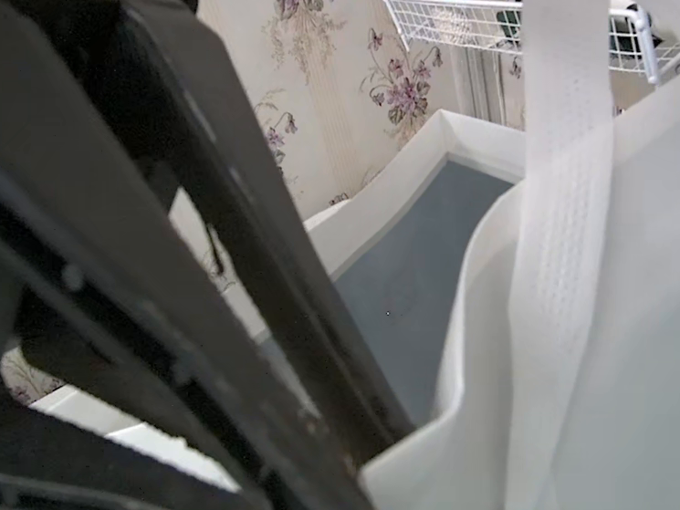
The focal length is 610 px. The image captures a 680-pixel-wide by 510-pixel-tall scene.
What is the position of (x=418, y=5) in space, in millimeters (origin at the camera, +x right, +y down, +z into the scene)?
(74, -215, 567)

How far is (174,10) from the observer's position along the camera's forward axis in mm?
101

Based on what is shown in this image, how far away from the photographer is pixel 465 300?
0.103 m

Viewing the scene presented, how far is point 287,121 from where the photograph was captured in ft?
2.393

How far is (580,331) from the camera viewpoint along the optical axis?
111 mm

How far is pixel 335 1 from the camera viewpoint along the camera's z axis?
70.6 centimetres

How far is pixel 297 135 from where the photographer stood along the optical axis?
74.0 centimetres

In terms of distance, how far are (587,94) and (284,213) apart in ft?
0.205

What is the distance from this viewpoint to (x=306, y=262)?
3.78 inches

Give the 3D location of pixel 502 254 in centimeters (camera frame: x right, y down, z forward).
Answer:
(3.0, 0.0, 11.0)

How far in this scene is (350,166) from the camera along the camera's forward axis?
31.01 inches

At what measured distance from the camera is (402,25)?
2.005 ft

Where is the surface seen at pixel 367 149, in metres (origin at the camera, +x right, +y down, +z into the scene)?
(0.037, -0.127, 0.790)
